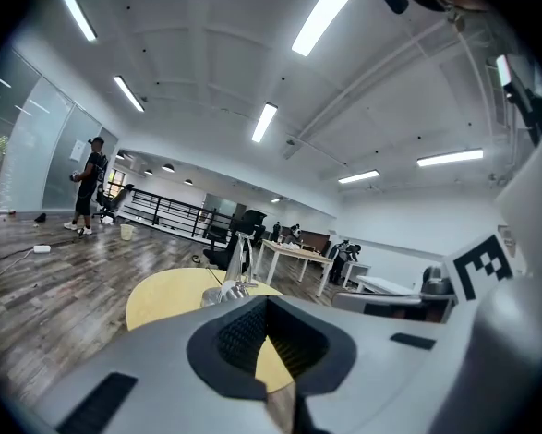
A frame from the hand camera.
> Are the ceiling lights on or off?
The ceiling lights are on.
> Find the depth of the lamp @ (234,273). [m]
approx. 0.38 meters
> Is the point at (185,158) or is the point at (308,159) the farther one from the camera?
the point at (308,159)
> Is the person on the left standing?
Yes, the person on the left is standing.
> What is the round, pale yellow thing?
A round tabletop
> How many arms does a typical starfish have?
Five
